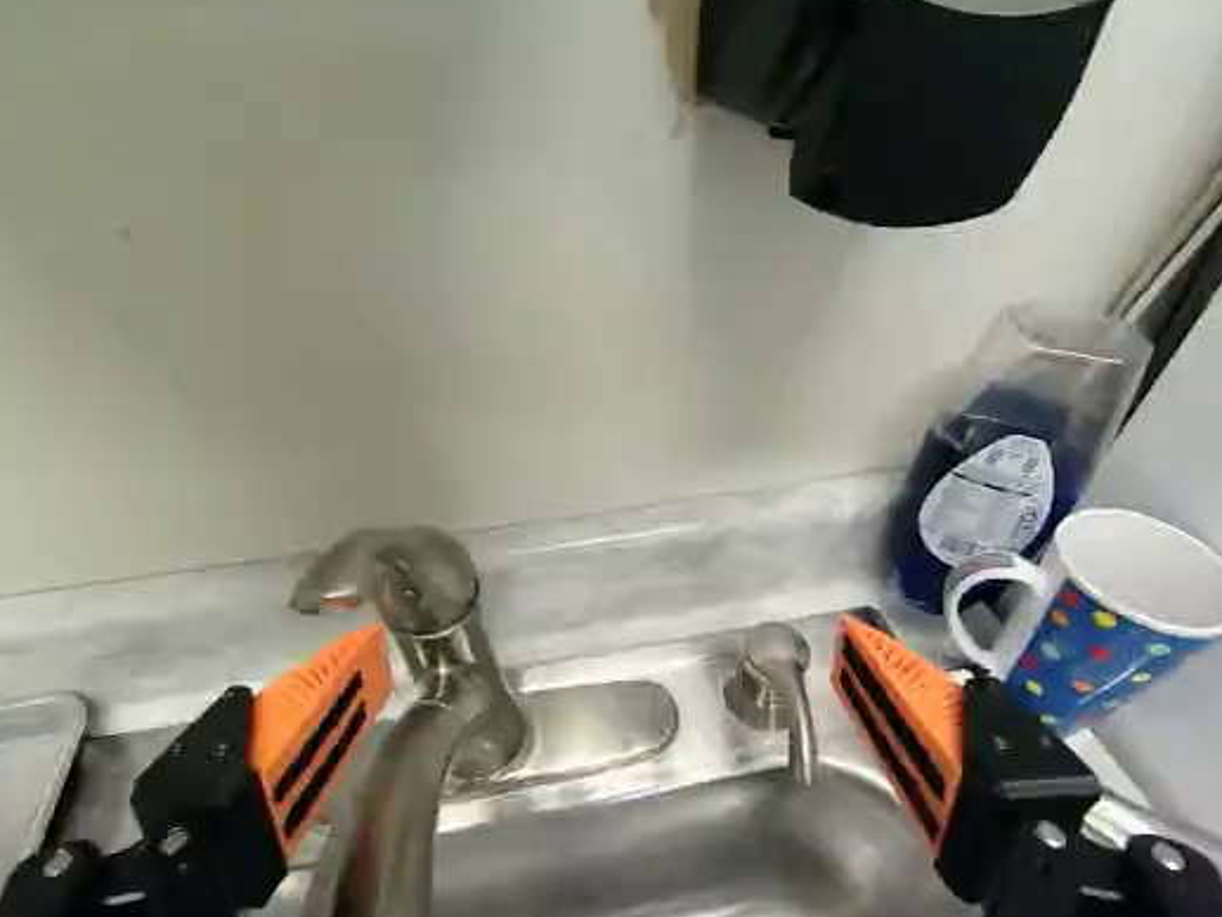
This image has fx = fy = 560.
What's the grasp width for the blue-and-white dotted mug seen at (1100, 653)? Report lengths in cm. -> My estimate is 9.0 cm.
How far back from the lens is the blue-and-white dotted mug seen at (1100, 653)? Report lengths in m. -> Its depth is about 0.298 m.
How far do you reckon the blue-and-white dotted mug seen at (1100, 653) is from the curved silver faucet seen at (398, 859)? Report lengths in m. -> roughly 0.354 m
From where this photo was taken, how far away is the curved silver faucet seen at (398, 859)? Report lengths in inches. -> Close to 6.0 in.
